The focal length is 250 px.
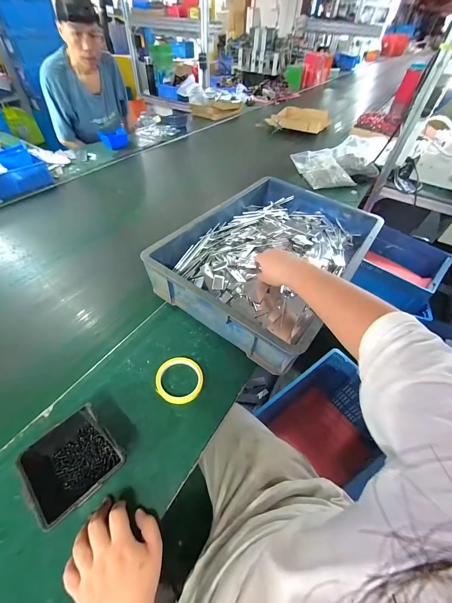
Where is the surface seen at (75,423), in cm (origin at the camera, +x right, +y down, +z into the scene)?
(-26.6, 21.6, 43.9)

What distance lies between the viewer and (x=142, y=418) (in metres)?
0.477

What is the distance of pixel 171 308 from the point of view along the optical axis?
0.649m

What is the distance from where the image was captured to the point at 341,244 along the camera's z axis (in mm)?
769

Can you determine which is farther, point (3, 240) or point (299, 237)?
point (3, 240)

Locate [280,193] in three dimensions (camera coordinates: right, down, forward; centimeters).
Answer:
(19.4, -38.8, 89.4)

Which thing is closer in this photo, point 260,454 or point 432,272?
point 260,454

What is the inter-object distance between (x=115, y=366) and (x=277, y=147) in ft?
5.929

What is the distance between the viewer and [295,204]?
34.43 inches

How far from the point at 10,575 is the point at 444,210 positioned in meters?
1.782

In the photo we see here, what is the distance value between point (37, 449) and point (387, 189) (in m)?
1.659

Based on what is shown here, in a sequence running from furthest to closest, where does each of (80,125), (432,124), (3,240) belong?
(80,125) → (432,124) → (3,240)

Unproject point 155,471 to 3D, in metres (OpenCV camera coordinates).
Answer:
(-0.120, 0.290, 0.426)

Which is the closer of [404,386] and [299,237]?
[404,386]

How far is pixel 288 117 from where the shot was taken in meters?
1.635

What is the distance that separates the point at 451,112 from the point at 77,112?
2.113 meters

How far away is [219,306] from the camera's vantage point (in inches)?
19.54

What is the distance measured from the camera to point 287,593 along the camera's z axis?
244 millimetres

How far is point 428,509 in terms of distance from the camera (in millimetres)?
208

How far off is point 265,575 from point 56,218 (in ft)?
3.993

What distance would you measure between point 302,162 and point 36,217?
3.971 ft

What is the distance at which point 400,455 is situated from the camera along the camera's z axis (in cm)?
28.3

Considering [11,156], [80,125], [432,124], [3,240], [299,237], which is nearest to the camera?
[299,237]
